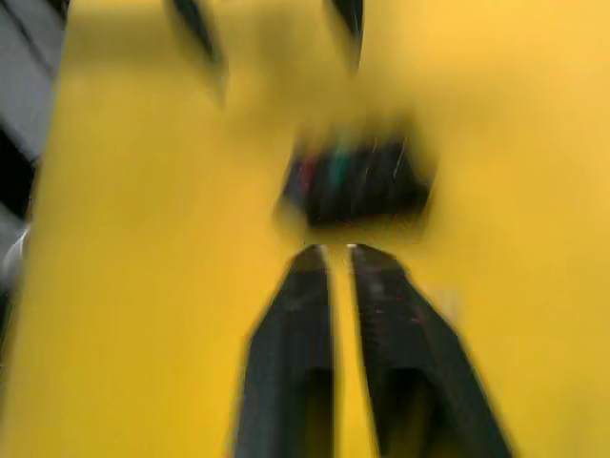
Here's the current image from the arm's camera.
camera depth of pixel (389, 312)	2.7 in
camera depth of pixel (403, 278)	3.0 in
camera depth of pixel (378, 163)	7.3 in
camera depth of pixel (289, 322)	2.6 in
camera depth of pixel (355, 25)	8.3 in
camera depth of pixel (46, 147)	9.3 in
